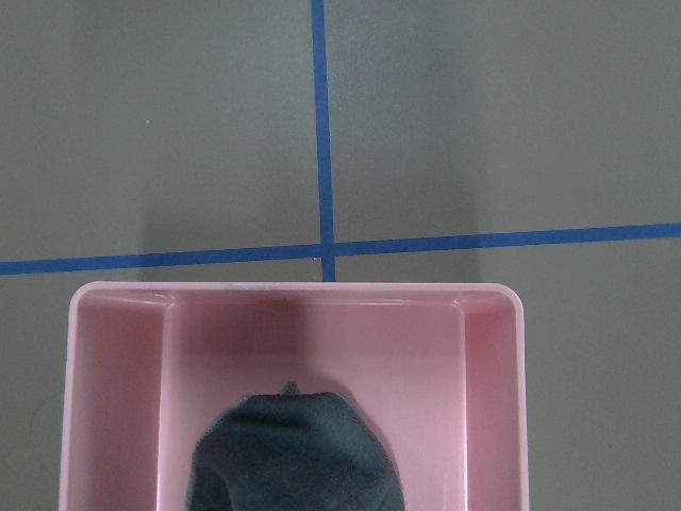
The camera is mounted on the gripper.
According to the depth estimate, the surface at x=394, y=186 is thirty-seven centimetres from the camera.
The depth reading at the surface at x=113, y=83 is thirty-nine centimetres.
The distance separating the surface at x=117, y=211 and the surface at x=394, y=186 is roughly twenty-two centimetres.
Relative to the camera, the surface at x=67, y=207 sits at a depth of thirty-nine centimetres.
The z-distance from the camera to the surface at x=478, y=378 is thirty-three centimetres.
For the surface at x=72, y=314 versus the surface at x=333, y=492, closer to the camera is the surface at x=72, y=314.
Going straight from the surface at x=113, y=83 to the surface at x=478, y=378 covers thirty-six centimetres.
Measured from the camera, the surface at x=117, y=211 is thirty-eight centimetres away.
